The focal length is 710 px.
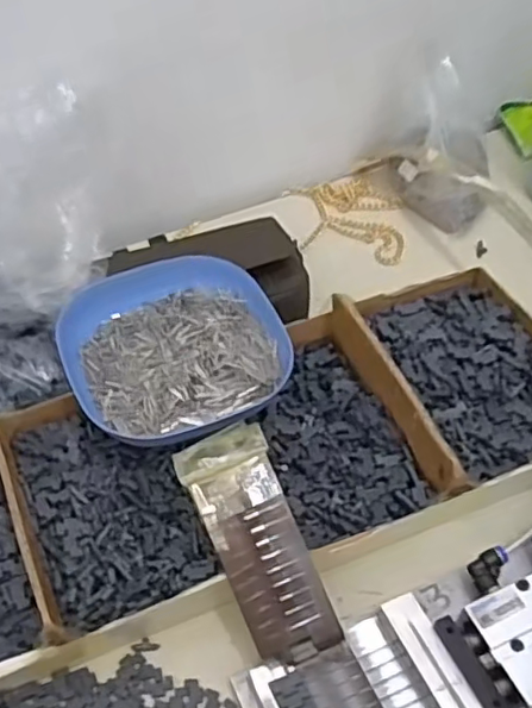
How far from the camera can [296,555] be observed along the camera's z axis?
0.398 meters

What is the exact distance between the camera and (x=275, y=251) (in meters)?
0.580

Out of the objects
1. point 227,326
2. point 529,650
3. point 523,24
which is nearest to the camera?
point 529,650

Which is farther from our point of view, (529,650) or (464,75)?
(464,75)

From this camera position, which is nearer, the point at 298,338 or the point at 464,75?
the point at 298,338

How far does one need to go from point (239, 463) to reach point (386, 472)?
102 millimetres

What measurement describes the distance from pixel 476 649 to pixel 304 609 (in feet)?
0.319

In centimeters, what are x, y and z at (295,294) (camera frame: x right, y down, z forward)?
(2.3, -4.2, 58.3)

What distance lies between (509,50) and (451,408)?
1.373 feet

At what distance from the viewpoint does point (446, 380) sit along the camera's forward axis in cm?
49.2

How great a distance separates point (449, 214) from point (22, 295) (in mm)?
363

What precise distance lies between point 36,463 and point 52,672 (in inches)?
5.30

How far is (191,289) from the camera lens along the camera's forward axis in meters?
0.527

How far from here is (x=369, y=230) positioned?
649 millimetres

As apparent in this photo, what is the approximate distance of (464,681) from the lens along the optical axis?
368 mm

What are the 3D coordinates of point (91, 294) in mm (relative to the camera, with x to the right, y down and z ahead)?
(-121, -37, 501)

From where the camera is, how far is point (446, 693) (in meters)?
0.365

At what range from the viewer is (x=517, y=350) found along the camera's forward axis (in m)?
0.512

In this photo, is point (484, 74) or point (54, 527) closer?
point (54, 527)

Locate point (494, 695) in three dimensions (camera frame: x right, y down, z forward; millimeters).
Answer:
(122, 184, 361)

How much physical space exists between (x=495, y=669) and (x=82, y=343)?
0.327 metres

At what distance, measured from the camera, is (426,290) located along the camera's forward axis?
0.555 m

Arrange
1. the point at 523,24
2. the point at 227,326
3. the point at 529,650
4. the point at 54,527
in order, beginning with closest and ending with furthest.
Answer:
the point at 529,650 < the point at 54,527 < the point at 227,326 < the point at 523,24
